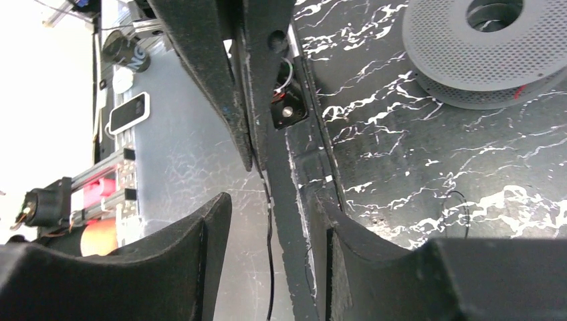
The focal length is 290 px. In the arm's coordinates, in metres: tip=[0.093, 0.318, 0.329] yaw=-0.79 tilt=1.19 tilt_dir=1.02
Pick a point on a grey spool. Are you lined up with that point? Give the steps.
Grey spool: at (485, 45)
Where the gripper would land if lowered straight down: (388, 223)
Error right in the image ≈ 0.141 m
Error up in the image ≈ 0.192 m
Image right, in the arm's axes = (cos(yaw), sin(yaw)) = (cos(-0.79), sin(-0.79)) = (0.704, -0.710)
Image up, in the arm's axes = (-sin(yaw), cos(yaw)) = (0.710, 0.704)
Move = error right × image right + error up × image up = 0.141 × (0.704, -0.710) + 0.192 × (0.710, 0.704) = (0.236, 0.035) m
New position = tip + move = (0.093, 0.318) + (0.236, 0.035) = (0.329, 0.353) m
Length of the move = √(0.236² + 0.035²) = 0.239 m
Lined up (within 0.02 m)? 0.239 ≥ 0.02, so no
